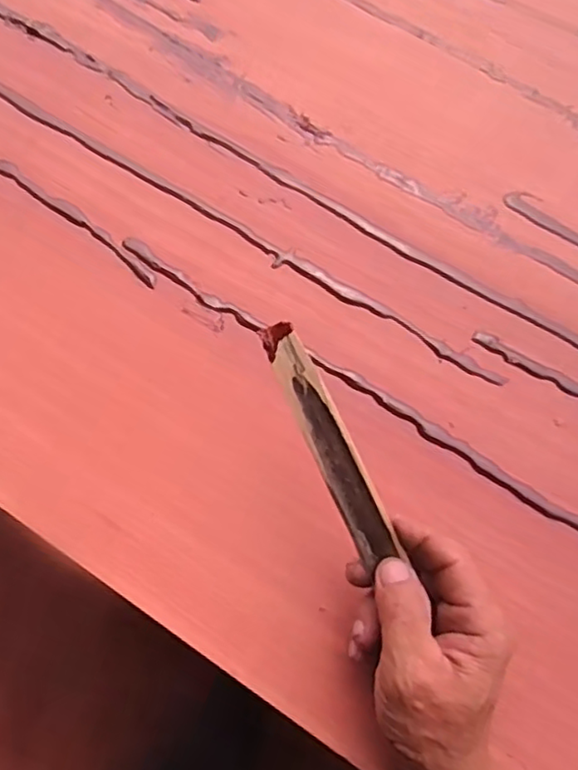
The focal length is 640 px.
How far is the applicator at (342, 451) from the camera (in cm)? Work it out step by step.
Edges: (274, 325), (384, 559)
Real size ≈ 13.8 cm
Size in pixels = √((384 - 274)² + (559 - 325)²) = 259 px
Distance = focal length × real size / size in pixels = 640 × 13.8 / 259 = 34.1 cm
